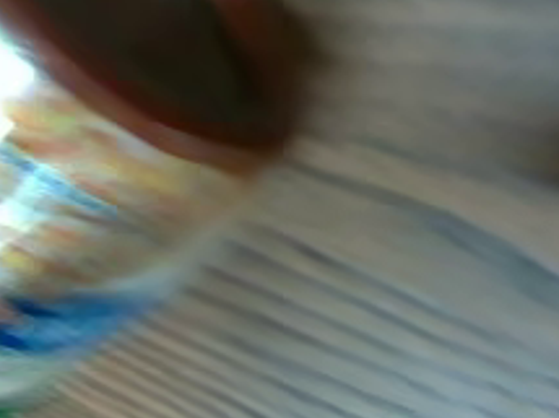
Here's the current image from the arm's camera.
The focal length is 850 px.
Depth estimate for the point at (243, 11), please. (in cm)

13.9cm

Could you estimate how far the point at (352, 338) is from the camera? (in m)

0.151m

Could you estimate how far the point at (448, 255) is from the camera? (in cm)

14.1cm

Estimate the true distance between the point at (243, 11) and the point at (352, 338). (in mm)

59mm

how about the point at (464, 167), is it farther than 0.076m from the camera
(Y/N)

Y

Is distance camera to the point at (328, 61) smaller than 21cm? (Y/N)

Y

